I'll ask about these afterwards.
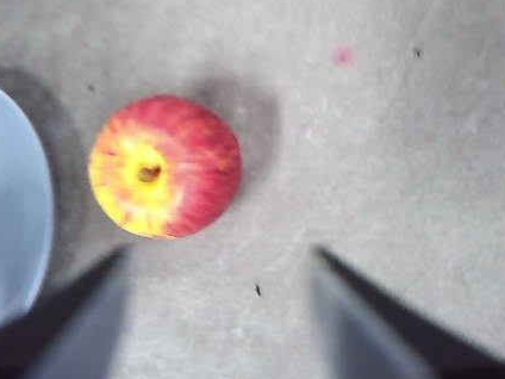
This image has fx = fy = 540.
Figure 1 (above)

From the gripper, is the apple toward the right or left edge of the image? Left
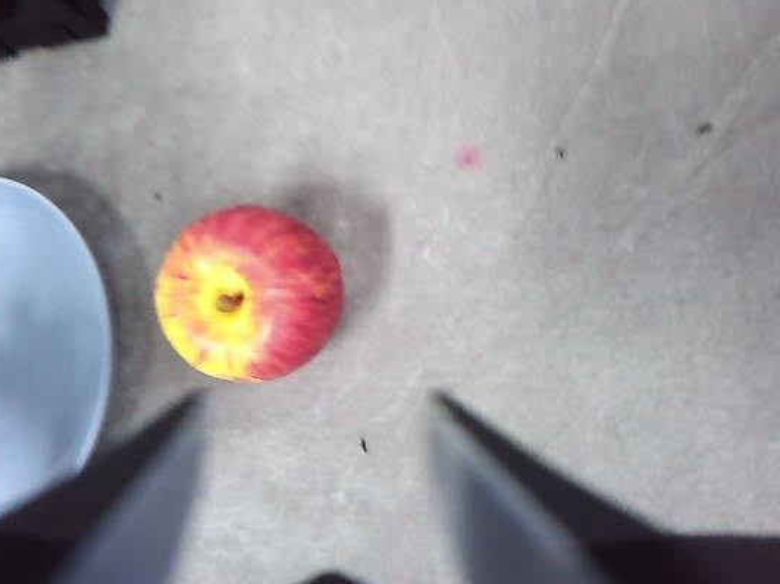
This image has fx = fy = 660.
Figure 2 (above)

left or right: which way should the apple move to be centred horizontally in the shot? Right
